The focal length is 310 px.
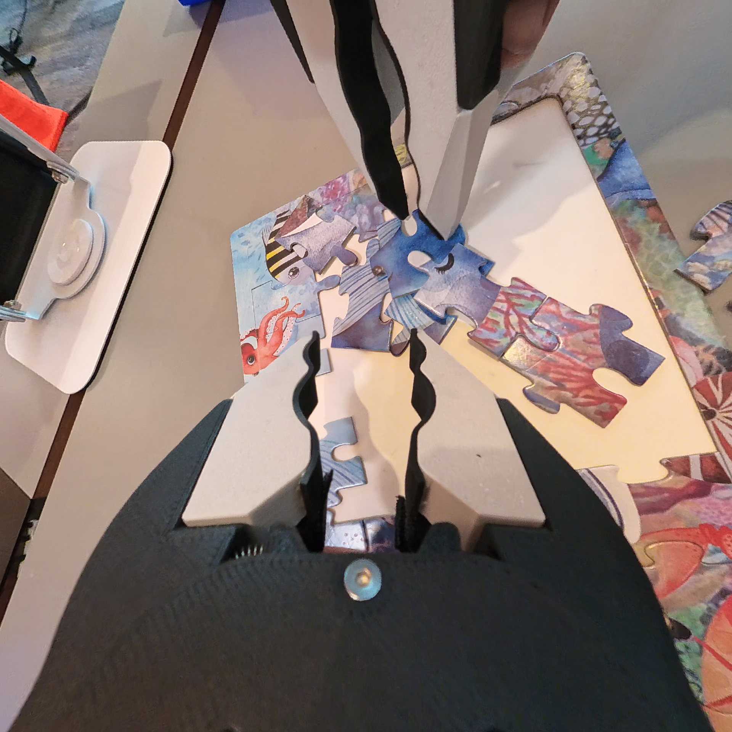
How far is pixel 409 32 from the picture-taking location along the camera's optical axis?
0.080 metres

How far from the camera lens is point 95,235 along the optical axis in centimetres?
26.8

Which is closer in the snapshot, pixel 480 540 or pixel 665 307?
pixel 480 540

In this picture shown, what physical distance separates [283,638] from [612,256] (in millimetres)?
164

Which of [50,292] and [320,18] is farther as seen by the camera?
[50,292]

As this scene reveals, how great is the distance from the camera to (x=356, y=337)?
16.6 cm

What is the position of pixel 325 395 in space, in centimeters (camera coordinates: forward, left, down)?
(16.8, 2.2, 1.6)

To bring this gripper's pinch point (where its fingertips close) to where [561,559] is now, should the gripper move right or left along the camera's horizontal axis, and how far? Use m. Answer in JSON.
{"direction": "right", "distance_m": 0.035}

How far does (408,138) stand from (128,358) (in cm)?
24.8

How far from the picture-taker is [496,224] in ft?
0.483

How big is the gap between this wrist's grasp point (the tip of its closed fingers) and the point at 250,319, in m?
0.088

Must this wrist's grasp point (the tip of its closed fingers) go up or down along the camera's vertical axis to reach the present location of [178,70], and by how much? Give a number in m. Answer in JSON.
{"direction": "up", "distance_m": 0.249}

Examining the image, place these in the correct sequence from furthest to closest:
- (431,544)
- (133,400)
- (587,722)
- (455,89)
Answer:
(133,400) > (455,89) > (431,544) > (587,722)

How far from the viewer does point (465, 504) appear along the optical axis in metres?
0.064

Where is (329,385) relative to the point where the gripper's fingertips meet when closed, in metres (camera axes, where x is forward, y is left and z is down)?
(0.016, 0.020, 0.026)

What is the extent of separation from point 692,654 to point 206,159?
1.221 feet

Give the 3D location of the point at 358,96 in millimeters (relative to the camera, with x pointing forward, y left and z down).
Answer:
(113, 3, -99)

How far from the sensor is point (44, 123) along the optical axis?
1987 mm

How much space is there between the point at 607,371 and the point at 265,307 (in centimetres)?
17.9

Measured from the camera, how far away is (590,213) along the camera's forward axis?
0.133 metres

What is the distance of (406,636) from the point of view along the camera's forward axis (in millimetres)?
43

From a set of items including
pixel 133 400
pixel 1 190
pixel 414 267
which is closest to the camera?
pixel 414 267

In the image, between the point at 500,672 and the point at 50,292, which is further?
the point at 50,292

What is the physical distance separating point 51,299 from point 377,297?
1.027ft

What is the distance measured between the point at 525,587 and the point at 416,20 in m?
0.125

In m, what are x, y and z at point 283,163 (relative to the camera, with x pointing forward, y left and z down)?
(0.208, 0.056, -0.137)

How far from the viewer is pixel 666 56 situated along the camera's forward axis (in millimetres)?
131
